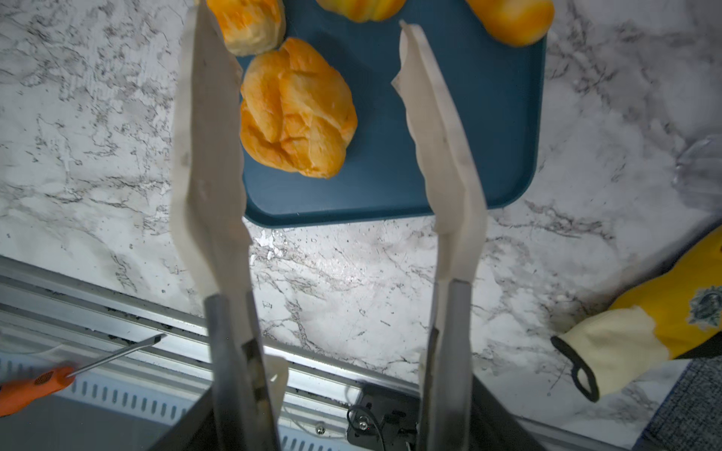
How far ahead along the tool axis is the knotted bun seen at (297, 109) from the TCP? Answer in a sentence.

The approach depth from the fingertips to the knotted bun seen at (297, 109) is about 12.8 centimeters.

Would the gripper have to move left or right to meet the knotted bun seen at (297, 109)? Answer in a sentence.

Horizontally, the knotted bun seen at (297, 109) is offset from the gripper to the left.

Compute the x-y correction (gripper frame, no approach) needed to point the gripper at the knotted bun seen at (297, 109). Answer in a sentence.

The gripper should go 3.4 centimeters to the left and 7.1 centimeters up.

